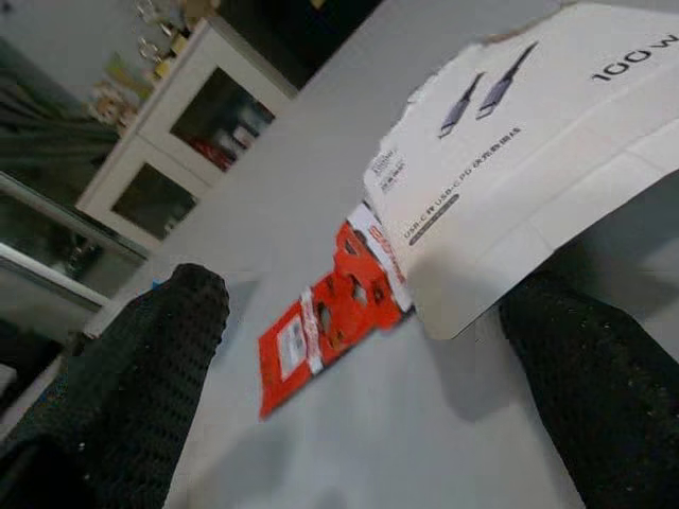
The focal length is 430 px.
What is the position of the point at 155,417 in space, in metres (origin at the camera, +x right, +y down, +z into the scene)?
(-0.029, 0.027, 0.067)

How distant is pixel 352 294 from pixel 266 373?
2.43 inches

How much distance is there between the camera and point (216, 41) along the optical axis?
1024mm

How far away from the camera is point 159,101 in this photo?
3.698 ft

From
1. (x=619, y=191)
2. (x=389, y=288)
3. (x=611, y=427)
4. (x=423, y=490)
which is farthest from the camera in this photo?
(x=389, y=288)

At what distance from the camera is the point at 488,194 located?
0.357ft

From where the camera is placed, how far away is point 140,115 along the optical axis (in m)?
1.156

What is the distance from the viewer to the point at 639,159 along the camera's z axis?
0.082m

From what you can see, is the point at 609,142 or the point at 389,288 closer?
the point at 609,142

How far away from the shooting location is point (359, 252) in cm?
20.4

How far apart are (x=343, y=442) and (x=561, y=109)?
0.387 ft

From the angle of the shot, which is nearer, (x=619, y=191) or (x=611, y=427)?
(x=611, y=427)

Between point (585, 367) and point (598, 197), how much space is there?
3.7 cm

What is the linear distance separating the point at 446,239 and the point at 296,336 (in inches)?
4.62

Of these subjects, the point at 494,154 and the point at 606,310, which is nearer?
the point at 606,310

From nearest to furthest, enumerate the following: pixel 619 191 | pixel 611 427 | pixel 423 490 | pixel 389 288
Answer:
pixel 611 427, pixel 619 191, pixel 423 490, pixel 389 288

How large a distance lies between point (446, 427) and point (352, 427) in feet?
0.129

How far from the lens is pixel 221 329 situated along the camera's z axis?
9.4 centimetres

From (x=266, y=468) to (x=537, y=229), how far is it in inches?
5.37

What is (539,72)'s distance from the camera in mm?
124

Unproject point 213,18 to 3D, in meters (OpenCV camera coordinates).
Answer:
(-0.302, -0.564, 1.035)

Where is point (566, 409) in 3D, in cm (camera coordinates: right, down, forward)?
(3.8, 2.7, 7.1)

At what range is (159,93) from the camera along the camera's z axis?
43.89 inches
